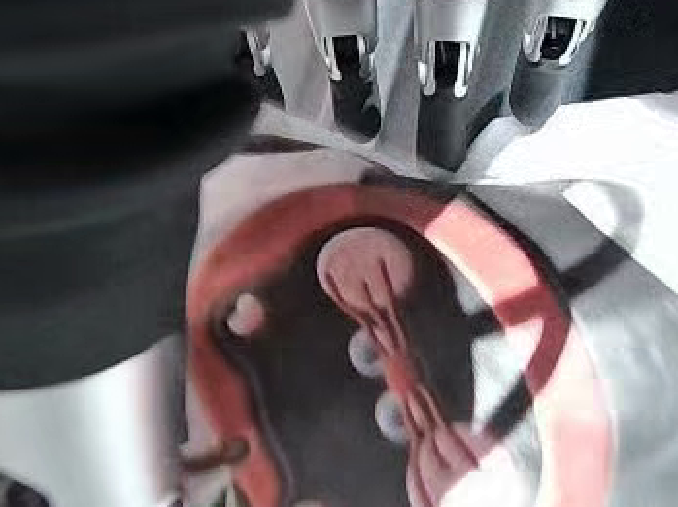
I'd like the distance from the camera to the spot at pixel (131, 383). Answer in millimetres. Use a full sentence.
Answer:
In camera coordinates, the spot at pixel (131, 383) has a depth of 75 millimeters.
depth of the spot at pixel (661, 397)
Answer in millimetres. Use a full sentence.
Answer:
The z-distance from the camera to the spot at pixel (661, 397) is 123 millimeters.
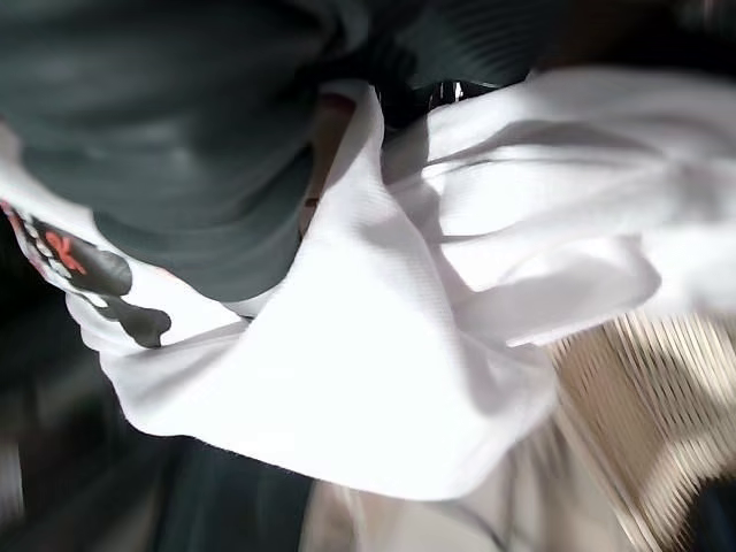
I'd like the distance from the camera to the spot at pixel (311, 36). Answer in millimetres. Use a full sentence.
Answer:
In camera coordinates, the spot at pixel (311, 36) has a depth of 56 millimeters.
depth of the spot at pixel (283, 100)
Answer in millimetres. Use a full sentence.
Answer:
The z-distance from the camera to the spot at pixel (283, 100) is 62 millimeters.
